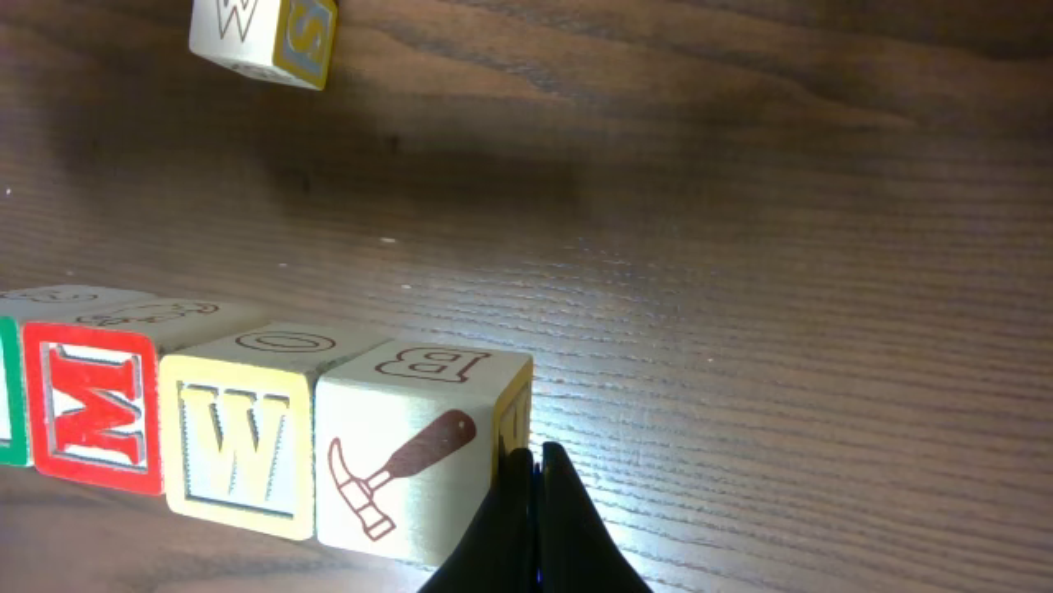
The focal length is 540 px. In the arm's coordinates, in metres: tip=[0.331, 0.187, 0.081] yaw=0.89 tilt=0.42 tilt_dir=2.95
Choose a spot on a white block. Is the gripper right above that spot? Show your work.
White block: at (403, 470)
Where the gripper would land: (576, 382)
Offset right in the image ≈ -0.015 m
Offset up in the image ≈ 0.009 m (measured parallel to the ground, though from here the point appears below the landing spot)
Image right, in the arm's axes = (cos(yaw), sin(yaw)) = (cos(0.89), sin(0.89)) = (0.629, 0.777)
Image up, in the arm's axes = (-sin(yaw), cos(yaw)) = (-0.777, 0.629)
Move = offset right × image right + offset up × image up = -0.015 × (0.629, 0.777) + 0.009 × (-0.777, 0.629) = (-0.016, -0.006) m
Target = tip + move = (0.331, 0.187) + (-0.016, -0.006) = (0.315, 0.181) m
Distance to move = √((-0.016)² + (-0.006)²) = 0.017 m
Lined up (within 0.02 m)? 0.017 < 0.02, so yes
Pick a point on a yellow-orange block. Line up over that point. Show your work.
Yellow-orange block: at (244, 445)
Where the gripper would land: (576, 382)
Offset right in the image ≈ -0.041 m
Offset up in the image ≈ 0.011 m (measured parallel to the ground, though from here the point appears below the landing spot)
Image right, in the arm's axes = (cos(yaw), sin(yaw)) = (cos(0.89), sin(0.89)) = (0.629, 0.777)
Image up, in the arm's axes = (-sin(yaw), cos(yaw)) = (-0.777, 0.629)
Move = offset right × image right + offset up × image up = -0.041 × (0.629, 0.777) + 0.011 × (-0.777, 0.629) = (-0.034, -0.025) m
Target = tip + move = (0.331, 0.187) + (-0.034, -0.025) = (0.297, 0.162) m
Distance to move = √((-0.034)² + (-0.025)²) = 0.042 m
Lined up already (within 0.02 m)? 0.042 ≥ 0.02, so no
